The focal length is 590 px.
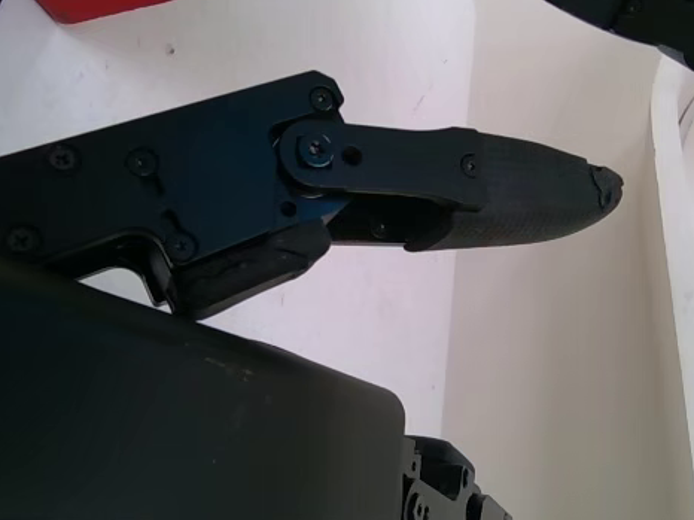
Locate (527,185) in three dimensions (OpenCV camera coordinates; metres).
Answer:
(0.030, -0.012, 0.096)

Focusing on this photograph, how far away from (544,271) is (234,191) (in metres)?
0.781

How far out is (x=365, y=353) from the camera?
1.321 feet

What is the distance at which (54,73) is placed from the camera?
175 millimetres

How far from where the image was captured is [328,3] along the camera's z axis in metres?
0.373

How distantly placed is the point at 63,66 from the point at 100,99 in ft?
0.053

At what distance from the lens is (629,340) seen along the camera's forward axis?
28.47 inches

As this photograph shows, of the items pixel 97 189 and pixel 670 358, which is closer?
pixel 97 189

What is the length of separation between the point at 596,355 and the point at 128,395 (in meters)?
0.749

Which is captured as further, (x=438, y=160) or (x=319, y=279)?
(x=319, y=279)

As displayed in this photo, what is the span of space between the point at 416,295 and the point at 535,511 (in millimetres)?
328

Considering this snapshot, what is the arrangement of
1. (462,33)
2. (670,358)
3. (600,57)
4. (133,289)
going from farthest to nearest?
(600,57)
(462,33)
(670,358)
(133,289)

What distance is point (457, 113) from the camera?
75.3 cm

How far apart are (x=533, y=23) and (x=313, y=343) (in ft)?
3.251

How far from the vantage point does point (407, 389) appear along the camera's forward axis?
0.480 meters

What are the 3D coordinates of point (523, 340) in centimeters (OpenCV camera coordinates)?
(23.1, 10.5, 76.3)

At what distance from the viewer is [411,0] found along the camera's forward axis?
564mm

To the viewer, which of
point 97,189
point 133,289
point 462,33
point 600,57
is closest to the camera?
point 97,189

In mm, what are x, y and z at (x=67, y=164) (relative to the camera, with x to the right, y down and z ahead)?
(-36, -12, 75)

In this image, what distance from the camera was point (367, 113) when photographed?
0.433m

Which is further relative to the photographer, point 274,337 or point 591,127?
point 591,127

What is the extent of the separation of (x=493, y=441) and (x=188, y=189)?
27.34 inches

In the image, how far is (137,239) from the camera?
0.257ft
